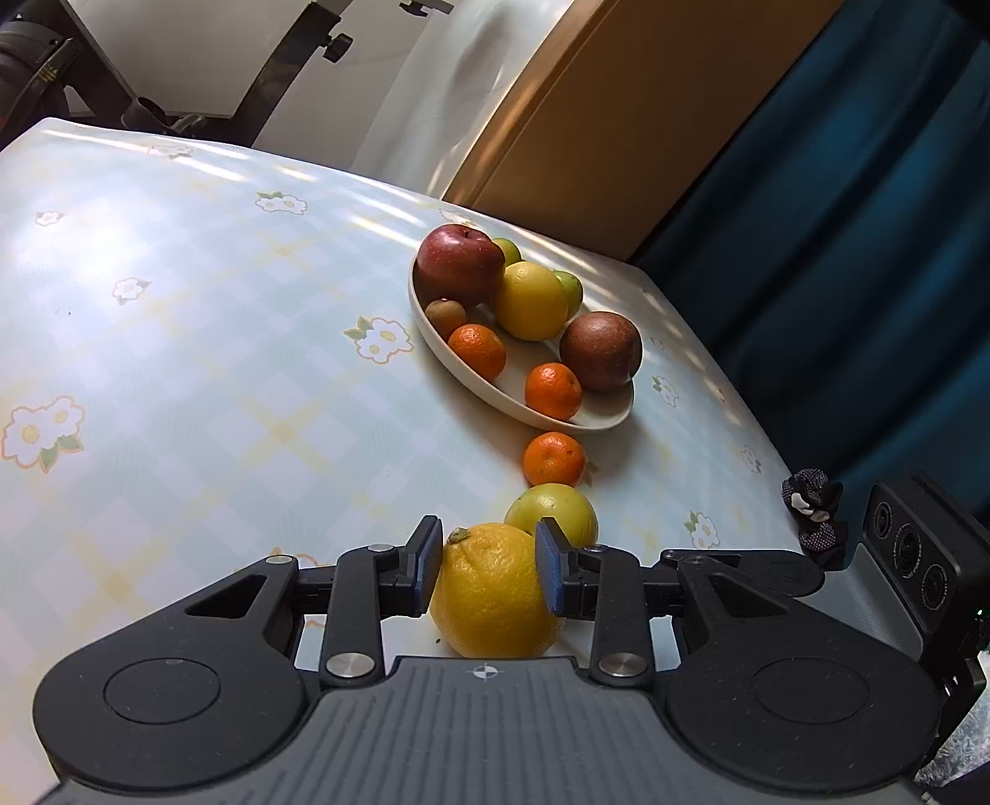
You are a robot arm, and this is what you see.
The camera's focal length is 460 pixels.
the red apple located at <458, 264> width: 2.4 inches
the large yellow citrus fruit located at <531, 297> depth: 12.5 inches
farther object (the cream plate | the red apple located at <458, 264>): the cream plate
